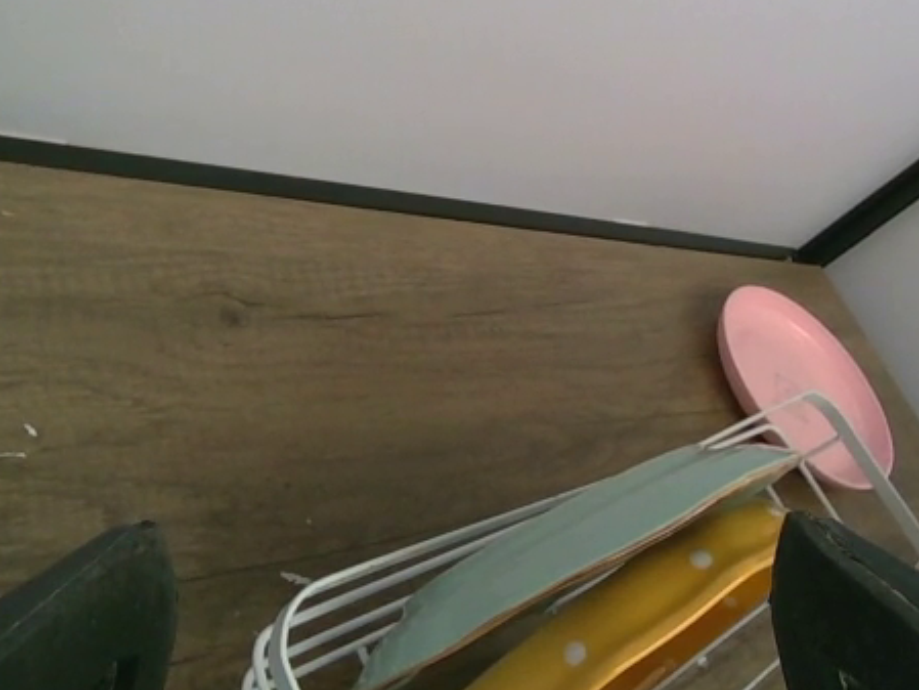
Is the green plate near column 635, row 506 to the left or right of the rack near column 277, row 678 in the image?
right
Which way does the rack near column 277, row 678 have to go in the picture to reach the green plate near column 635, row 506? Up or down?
up
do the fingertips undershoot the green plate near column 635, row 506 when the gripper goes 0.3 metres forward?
no
